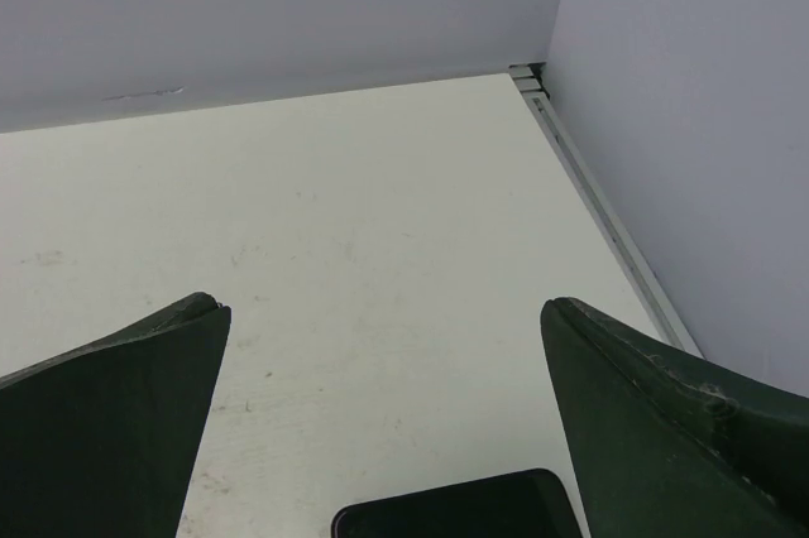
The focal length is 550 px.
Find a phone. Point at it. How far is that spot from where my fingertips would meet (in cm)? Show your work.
Where the fingertips would meet: pixel (381, 304), depth ≈ 14.9 cm
Phone: pixel (506, 508), depth ≈ 34.5 cm
Ahead = object depth - fingertip depth = 34.5 - 14.9 = 19.6 cm
Right of the fingertips ≈ 7.5 cm
Down from the fingertips ≈ 15.4 cm
Distance = √(ahead² + right² + down²) = √(19.6² + 7.5² + 15.4²) = 26.0 cm
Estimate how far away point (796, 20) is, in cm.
34.4
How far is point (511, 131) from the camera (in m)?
0.615
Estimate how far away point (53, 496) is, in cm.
7.4
